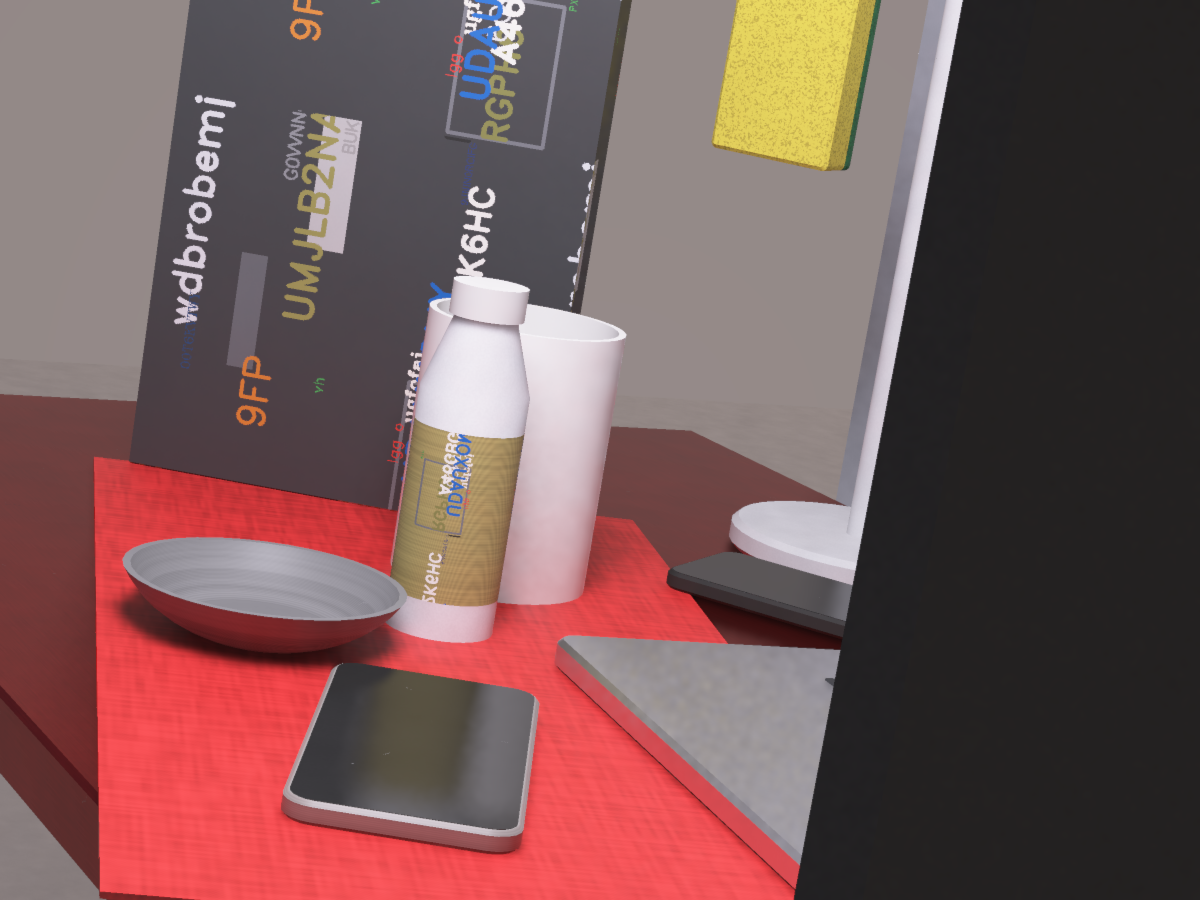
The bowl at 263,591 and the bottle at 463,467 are 3.8 inches apart.
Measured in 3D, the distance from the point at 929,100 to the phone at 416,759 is 20.5 inches.
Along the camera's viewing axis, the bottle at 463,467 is 41.7 inches out.
